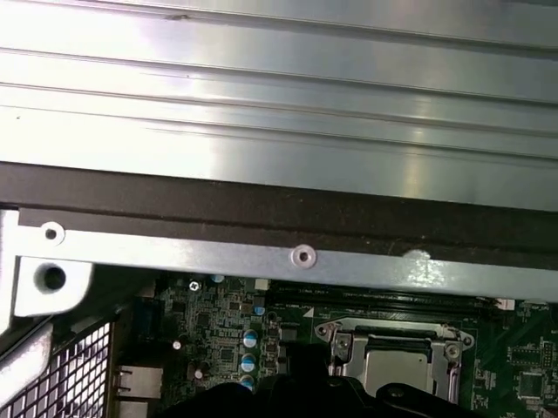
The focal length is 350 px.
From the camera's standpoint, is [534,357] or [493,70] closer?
[534,357]

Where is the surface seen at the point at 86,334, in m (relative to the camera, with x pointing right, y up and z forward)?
(-0.086, -0.054, 0.153)

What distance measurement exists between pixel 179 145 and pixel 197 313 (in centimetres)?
11.6

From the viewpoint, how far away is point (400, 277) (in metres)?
0.07

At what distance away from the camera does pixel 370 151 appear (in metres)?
0.25

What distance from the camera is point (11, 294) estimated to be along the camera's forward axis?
2.70 inches

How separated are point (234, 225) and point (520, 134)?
26.9 centimetres

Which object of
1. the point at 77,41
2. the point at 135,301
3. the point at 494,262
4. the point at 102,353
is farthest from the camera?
the point at 77,41

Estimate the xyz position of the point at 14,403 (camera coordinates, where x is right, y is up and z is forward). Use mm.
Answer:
(-86, -62, 111)

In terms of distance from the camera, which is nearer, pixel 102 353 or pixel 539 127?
pixel 102 353

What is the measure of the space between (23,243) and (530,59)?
0.32 metres

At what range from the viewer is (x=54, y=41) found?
239 mm

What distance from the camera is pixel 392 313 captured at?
0.22 meters

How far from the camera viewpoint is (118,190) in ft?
0.22

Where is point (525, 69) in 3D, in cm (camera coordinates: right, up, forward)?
(18.2, 10.7, 25.1)

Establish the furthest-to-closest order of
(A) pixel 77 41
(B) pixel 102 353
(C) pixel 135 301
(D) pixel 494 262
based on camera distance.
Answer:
(A) pixel 77 41 > (C) pixel 135 301 > (B) pixel 102 353 > (D) pixel 494 262

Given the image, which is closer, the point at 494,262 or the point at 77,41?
the point at 494,262

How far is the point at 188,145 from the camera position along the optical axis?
9.60 inches

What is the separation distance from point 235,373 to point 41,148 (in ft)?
0.67

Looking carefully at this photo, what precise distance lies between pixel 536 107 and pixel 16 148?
1.238 ft

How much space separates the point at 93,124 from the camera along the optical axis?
241mm

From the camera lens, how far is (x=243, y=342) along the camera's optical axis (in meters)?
0.21
